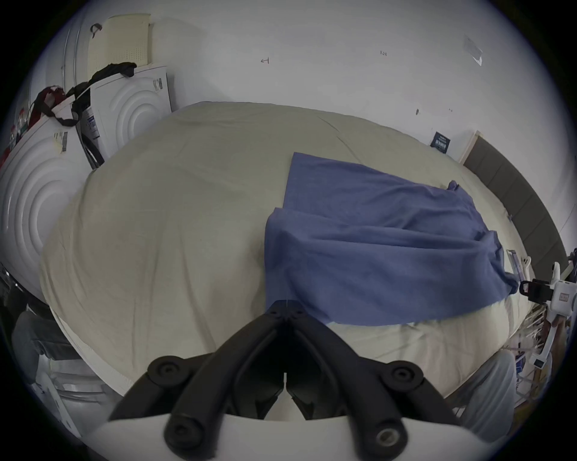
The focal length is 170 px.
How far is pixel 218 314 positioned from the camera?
149 mm

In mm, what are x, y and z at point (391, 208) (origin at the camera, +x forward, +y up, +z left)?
(265, 40, -180)

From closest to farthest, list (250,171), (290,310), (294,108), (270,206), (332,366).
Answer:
1. (332,366)
2. (290,310)
3. (270,206)
4. (250,171)
5. (294,108)

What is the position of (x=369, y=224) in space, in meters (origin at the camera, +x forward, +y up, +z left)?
(0.239, 0.011, -0.120)

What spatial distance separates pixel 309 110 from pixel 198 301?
2.861 ft

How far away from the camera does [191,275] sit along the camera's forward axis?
0.169 m

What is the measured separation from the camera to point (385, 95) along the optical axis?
2.242 feet

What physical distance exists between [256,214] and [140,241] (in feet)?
0.593

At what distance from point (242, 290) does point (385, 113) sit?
46.29 inches

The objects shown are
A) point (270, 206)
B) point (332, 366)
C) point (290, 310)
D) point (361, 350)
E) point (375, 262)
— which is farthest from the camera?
point (270, 206)

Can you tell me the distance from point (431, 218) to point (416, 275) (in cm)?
17.8

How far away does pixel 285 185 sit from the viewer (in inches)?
10.87

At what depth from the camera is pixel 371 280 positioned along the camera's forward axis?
16.9 cm

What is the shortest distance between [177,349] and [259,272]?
12.5cm

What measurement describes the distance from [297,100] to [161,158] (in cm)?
82.7

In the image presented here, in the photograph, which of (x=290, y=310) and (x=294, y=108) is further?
(x=294, y=108)

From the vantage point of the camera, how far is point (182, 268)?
0.173 m

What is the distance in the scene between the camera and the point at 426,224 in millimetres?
254

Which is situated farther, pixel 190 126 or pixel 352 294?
pixel 190 126

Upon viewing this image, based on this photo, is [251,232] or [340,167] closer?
[251,232]

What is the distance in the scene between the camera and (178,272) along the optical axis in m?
0.169

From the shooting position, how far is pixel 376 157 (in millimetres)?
410

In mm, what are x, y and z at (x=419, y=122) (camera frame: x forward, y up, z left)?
(747, 717, -861)
